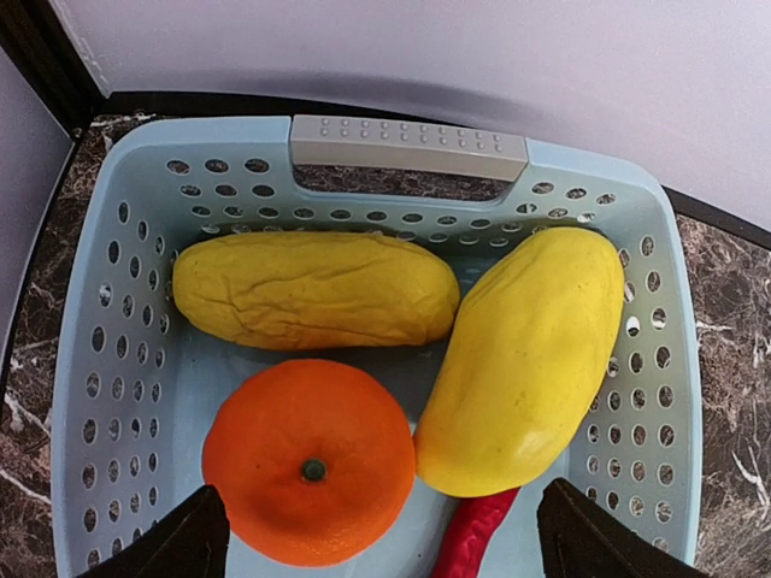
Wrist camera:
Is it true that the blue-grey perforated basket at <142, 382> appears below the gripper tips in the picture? no
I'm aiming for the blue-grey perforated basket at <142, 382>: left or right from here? left
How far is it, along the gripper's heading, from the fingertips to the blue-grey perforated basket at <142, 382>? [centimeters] 5 cm
